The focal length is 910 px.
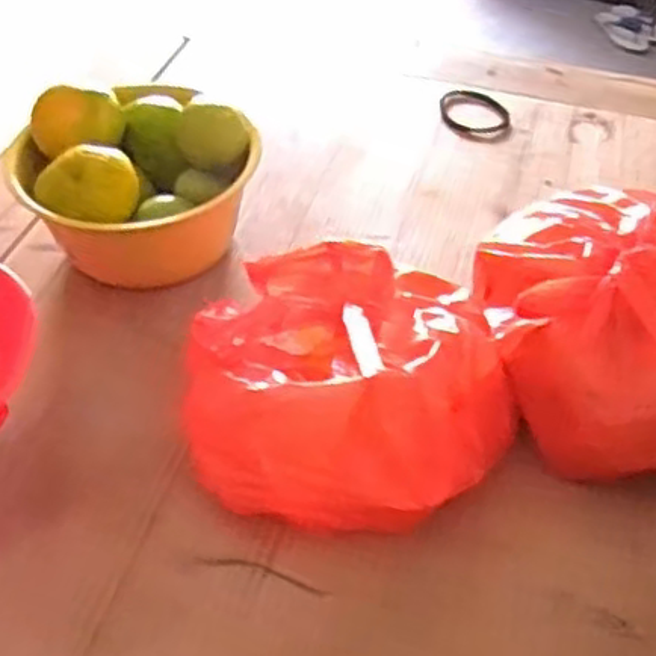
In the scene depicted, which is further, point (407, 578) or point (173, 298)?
point (173, 298)

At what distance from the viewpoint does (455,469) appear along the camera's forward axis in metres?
0.54

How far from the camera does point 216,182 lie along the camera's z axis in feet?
2.30

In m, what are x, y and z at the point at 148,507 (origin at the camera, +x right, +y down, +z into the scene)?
(-0.112, 0.112, 0.572)

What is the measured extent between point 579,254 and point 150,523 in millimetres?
319

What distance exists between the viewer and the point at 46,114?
698 millimetres

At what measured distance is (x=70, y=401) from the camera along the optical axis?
0.63 meters

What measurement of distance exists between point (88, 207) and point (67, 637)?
0.30 meters

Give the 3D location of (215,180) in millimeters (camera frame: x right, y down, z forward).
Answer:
(-85, -112, 701)

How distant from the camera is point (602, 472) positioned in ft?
1.77

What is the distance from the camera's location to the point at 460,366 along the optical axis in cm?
55.0

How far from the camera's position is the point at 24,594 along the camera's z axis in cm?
53.3

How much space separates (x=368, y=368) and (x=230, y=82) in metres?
0.49

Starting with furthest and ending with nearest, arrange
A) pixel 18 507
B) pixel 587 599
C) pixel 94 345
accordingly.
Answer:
pixel 94 345 > pixel 18 507 > pixel 587 599

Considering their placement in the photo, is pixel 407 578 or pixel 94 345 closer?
pixel 407 578

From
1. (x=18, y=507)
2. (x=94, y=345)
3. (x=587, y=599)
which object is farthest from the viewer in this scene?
(x=94, y=345)

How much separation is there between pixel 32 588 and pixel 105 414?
0.13m

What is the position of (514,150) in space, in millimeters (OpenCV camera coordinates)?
(173, -164, 838)

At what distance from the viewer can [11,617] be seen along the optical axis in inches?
20.63

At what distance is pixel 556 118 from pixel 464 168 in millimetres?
133

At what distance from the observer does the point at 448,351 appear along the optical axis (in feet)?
1.80

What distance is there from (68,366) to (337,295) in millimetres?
200

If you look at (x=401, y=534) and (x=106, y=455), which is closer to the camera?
(x=401, y=534)
